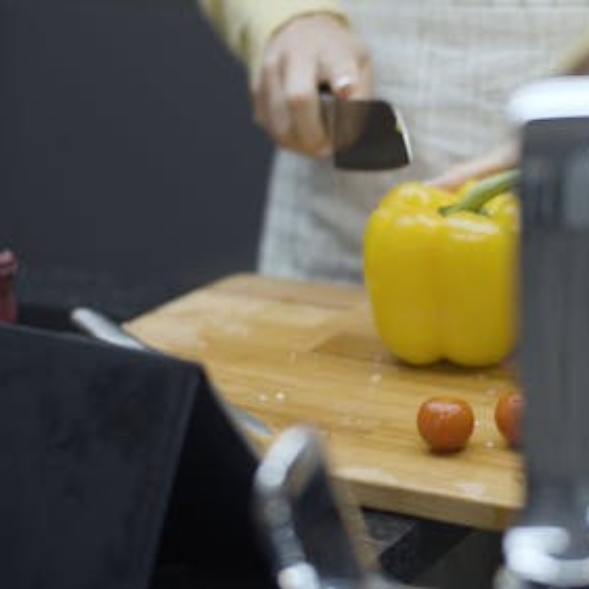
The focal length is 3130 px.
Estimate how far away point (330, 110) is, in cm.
178.0
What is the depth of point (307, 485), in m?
1.124
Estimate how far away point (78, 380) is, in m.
1.357
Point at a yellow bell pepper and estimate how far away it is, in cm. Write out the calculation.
Pixel: (445, 271)
Edges: (443, 359), (447, 191)
Apparent size = √((447 - 443)² + (359 - 191)²) = 168 px
Real size ≈ 9.0 cm
Depth = focal length × real size / apparent size = 3130 × 9.0 / 168 = 167.7 cm
